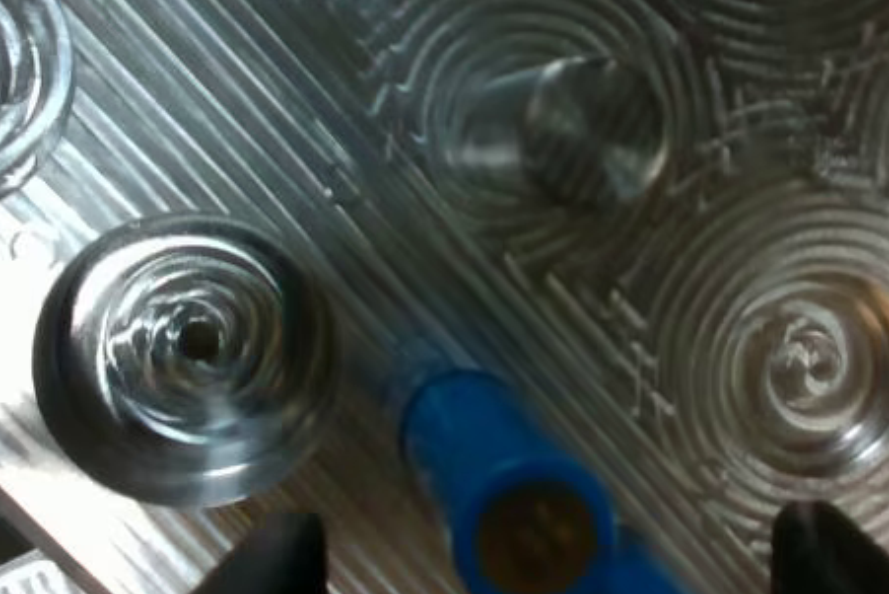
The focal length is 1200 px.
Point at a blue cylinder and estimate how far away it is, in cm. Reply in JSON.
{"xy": [531, 519], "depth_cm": 13.9}
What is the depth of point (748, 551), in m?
0.183
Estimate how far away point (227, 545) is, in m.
0.168
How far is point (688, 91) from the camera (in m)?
0.174
